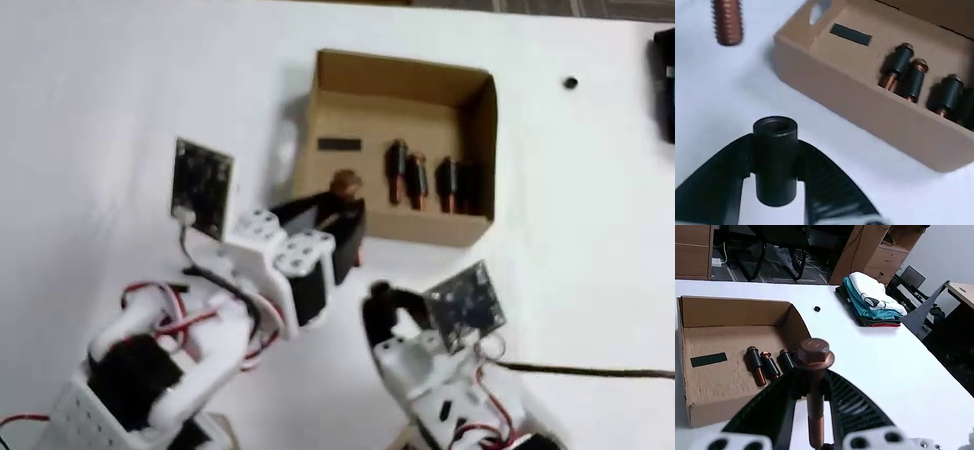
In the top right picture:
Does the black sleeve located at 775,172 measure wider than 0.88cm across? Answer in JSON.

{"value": true}

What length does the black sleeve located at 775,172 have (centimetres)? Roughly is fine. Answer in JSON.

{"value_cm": 4}

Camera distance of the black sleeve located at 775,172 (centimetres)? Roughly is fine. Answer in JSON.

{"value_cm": 13}

